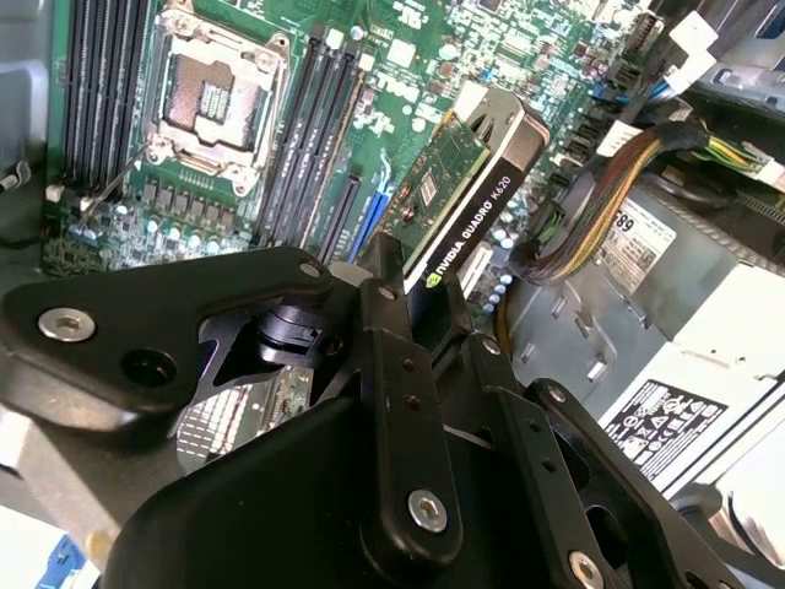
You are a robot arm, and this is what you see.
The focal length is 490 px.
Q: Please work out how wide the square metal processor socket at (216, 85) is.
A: 0.078 m
